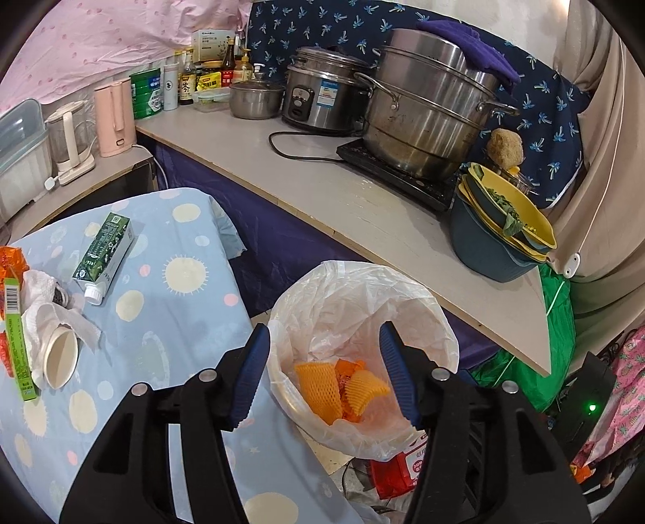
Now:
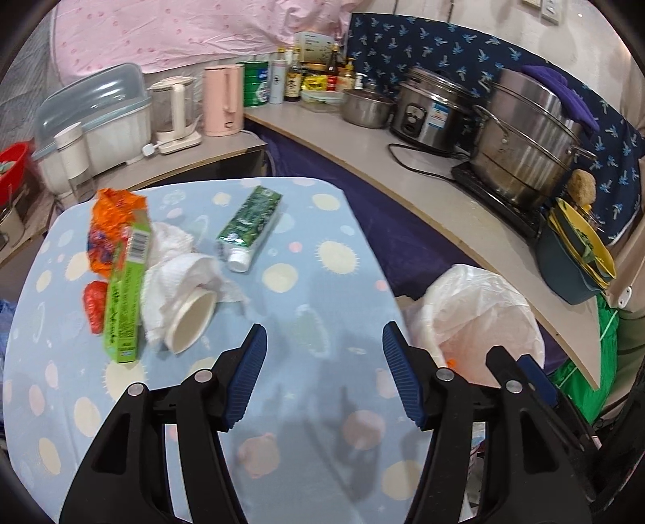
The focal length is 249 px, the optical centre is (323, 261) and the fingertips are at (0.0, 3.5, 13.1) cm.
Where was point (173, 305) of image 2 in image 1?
[41, 347]
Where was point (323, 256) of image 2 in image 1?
[168, 277]
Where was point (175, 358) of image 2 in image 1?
[60, 392]
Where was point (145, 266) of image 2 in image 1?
[21, 315]
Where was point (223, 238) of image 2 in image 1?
[76, 275]
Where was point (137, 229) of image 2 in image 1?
[8, 285]
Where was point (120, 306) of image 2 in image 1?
[13, 352]
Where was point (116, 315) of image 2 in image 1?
[13, 359]
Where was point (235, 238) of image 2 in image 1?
[84, 274]
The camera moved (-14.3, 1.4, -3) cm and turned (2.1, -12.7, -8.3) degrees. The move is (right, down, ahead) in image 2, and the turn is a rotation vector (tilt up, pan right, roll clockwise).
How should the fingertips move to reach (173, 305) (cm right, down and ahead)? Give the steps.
Same point in image 1: (41, 347)
Lens distortion: too large to triangulate
Depth by eye ≈ 20.7 cm
Right of the camera ≈ -14.6 cm
Down from the camera ≈ 4.2 cm
From the fingertips = (right, down, depth) - fingertips = (-14.6, 4.2, 20.7) - (0.0, 3.5, 13.1) = (-14.6, 0.7, 7.6) cm
Between the fingers? no
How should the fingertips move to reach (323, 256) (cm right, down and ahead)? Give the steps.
Same point in image 1: (168, 277)
Lens distortion: too large to triangulate
Depth by eye ≈ 36.5 cm
Right of the camera = (x - centre x) · depth / focal length = (323 - 323) · 36.5 / 249 = 0.0 cm
Down from the camera = (y - centre y) · depth / focal length = (256 - 261) · 36.5 / 249 = -0.7 cm
From the fingertips = (right, down, depth) - fingertips = (0.0, -0.7, 36.5) - (0.0, 3.5, 13.1) = (0.0, -4.2, 23.4) cm
Between the fingers? no
